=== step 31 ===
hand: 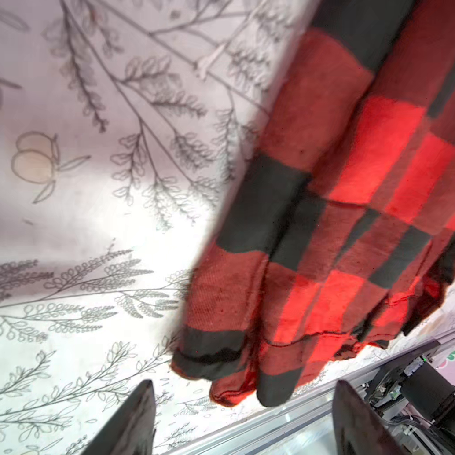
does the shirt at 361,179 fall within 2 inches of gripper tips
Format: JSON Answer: {"answer": false}
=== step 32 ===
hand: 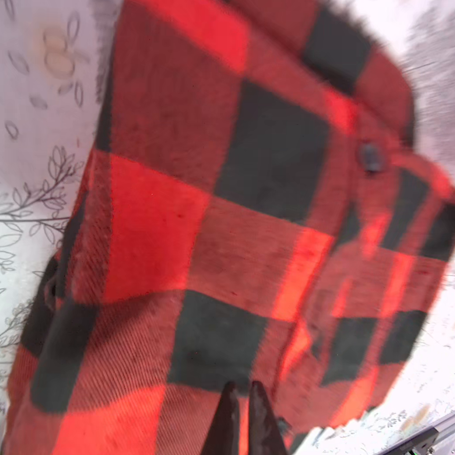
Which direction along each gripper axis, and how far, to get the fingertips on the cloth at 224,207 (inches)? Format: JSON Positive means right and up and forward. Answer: {"right_in": -0.3, "up_in": 1.8, "forward_in": 1.5}
